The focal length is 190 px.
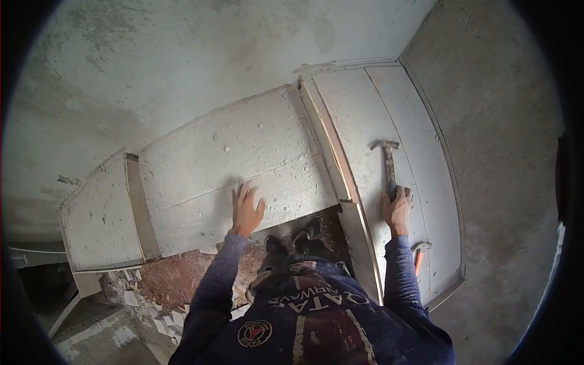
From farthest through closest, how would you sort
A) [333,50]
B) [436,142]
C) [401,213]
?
[436,142], [333,50], [401,213]

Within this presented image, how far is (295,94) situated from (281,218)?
0.49 m

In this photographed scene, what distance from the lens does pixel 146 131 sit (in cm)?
56.7

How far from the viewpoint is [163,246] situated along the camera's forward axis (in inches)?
25.34

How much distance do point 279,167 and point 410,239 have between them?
55.6 cm

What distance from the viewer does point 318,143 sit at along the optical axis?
0.69 m

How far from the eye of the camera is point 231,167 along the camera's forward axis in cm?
68.1

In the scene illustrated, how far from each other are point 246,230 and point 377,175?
1.450 ft

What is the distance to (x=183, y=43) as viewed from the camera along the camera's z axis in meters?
0.30

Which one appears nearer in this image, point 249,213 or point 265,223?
point 249,213

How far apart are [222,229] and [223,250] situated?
0.23 meters

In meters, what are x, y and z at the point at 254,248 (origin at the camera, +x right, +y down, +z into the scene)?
(-0.245, 0.543, 1.386)

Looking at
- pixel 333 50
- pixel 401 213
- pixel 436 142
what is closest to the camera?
pixel 401 213

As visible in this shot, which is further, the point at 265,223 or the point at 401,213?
the point at 265,223

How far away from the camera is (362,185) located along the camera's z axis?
1.833 feet

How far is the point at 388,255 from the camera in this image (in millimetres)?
430

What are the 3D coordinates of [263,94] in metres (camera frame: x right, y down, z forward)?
(-0.089, -0.340, 0.695)

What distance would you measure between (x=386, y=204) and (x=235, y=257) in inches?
17.91

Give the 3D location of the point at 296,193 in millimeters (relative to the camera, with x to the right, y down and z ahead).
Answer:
(39, 53, 667)

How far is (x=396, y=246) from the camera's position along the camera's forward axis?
1.338 feet

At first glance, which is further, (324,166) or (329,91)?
(324,166)

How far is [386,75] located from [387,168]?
1.320 ft

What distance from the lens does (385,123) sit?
1.911ft
